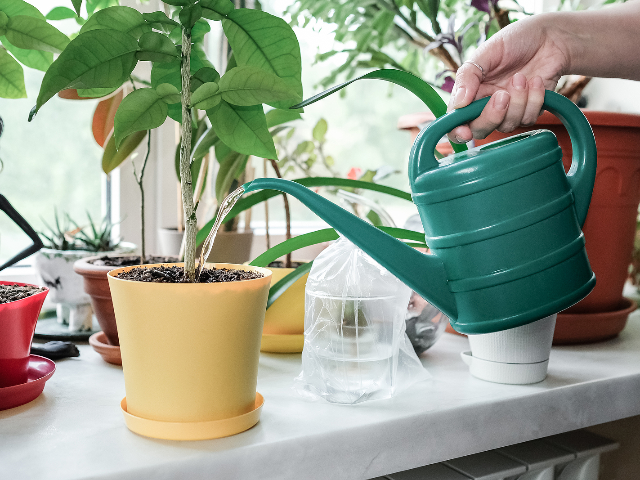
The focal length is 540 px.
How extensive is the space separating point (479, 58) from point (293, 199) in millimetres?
934

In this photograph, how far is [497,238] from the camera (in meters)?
0.41

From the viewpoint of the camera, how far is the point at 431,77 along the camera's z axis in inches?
60.6

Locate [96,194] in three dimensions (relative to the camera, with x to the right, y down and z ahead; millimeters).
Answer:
(-466, -95, 1113)

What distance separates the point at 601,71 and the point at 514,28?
14 centimetres

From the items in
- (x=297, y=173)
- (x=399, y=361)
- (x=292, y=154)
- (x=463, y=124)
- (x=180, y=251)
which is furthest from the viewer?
(x=297, y=173)

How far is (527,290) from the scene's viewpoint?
414mm

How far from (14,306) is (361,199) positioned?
0.41 metres

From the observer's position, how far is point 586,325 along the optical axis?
0.77 meters

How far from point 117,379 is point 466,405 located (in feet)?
1.20

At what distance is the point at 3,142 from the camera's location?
1.02 m

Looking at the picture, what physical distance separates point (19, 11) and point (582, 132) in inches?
20.7

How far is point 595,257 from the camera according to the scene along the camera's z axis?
762 millimetres

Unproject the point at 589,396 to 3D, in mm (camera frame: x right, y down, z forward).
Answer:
(301, 174, 610)

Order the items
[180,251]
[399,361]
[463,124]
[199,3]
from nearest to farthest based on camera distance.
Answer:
1. [199,3]
2. [463,124]
3. [399,361]
4. [180,251]

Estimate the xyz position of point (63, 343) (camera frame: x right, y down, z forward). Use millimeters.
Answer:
(-312, 125, 647)

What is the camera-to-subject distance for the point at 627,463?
3.20 ft

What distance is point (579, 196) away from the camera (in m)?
0.46

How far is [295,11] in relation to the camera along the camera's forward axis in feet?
3.33

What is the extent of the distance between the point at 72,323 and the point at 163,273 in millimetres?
373

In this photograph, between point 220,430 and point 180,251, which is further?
point 180,251

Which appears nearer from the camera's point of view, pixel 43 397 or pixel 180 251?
pixel 43 397

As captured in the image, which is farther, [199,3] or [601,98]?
[601,98]
